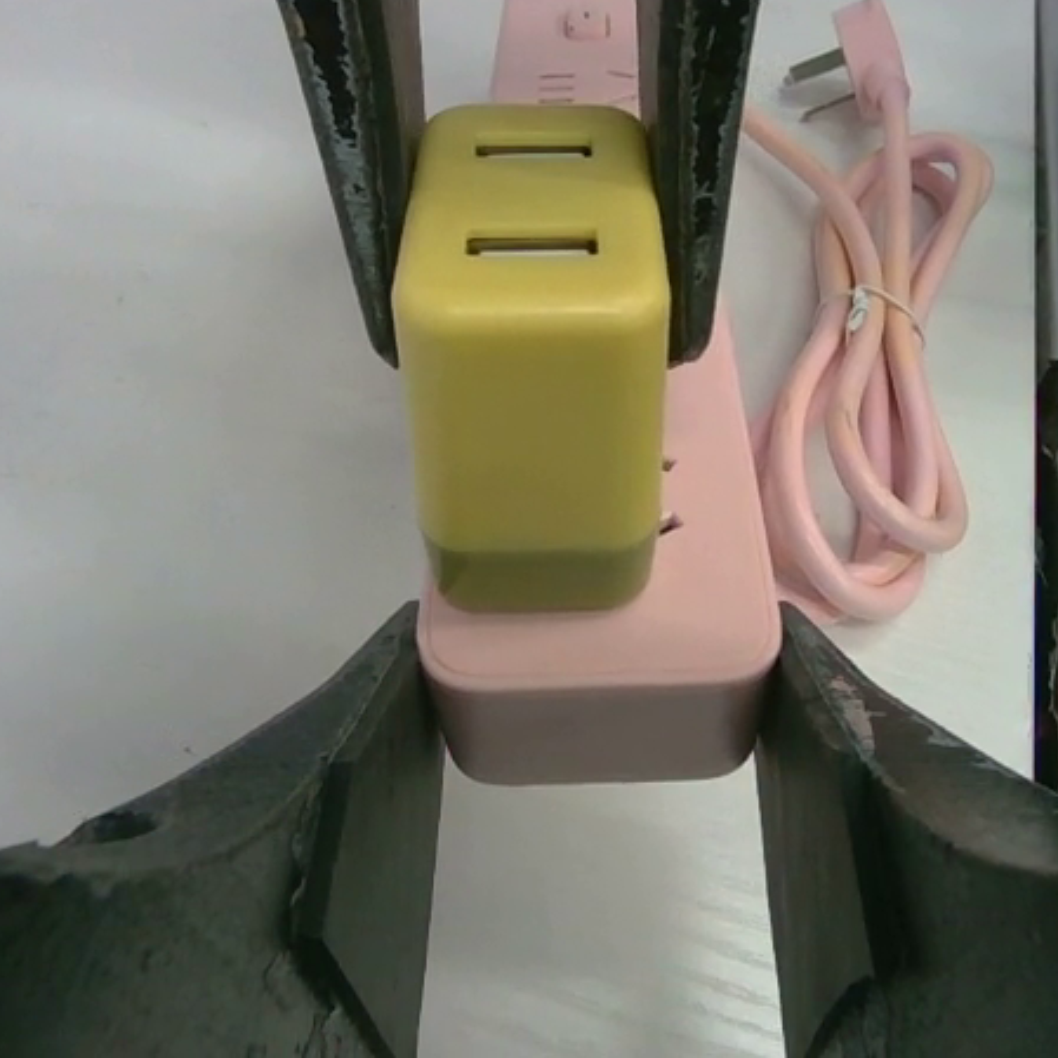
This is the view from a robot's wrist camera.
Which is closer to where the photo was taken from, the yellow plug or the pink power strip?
the yellow plug
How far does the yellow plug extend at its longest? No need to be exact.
6 centimetres
